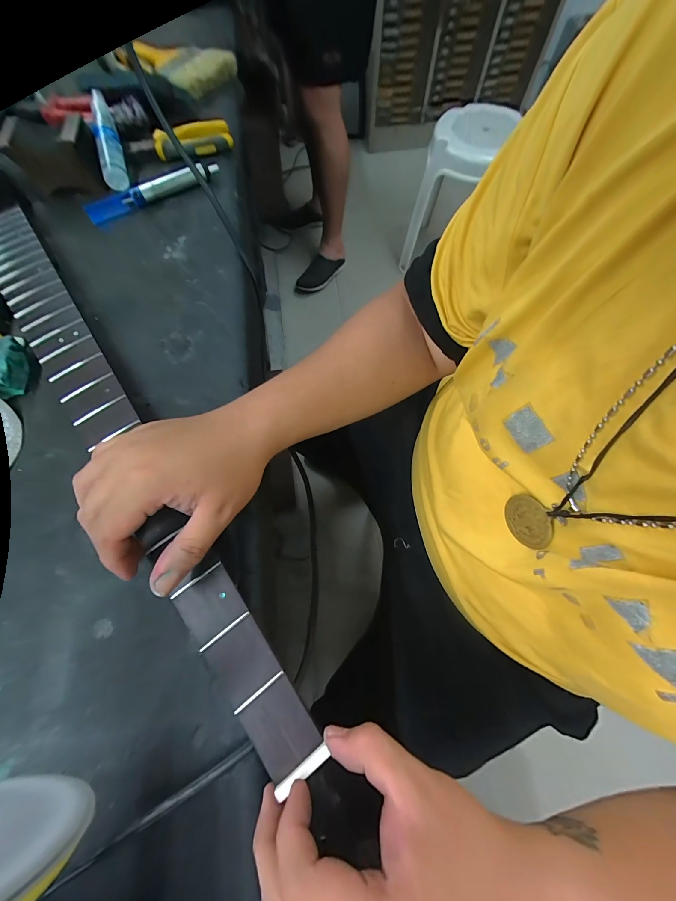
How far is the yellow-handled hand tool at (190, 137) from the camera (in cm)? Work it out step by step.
Edges: (128, 152), (230, 133)
Actual size parallel to the image plane ≈ 15.0 cm
Apparent size = sqrt((230 - 128)^2 + (152 - 133)^2) = 104 px
Focal length ≈ 320 px
Distance = focal length * actual size / apparent size = 320 * 15.0 / 104 = 46.2 cm
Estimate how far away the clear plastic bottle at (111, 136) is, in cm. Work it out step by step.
Edges: (97, 90), (119, 191)
Actual size parallel to the image plane ≈ 14.3 cm
Apparent size = sqrt((119 - 97)^2 + (191 - 90)^2) = 103 px
Distance = focal length * actual size / apparent size = 320 * 14.3 / 103 = 44.4 cm
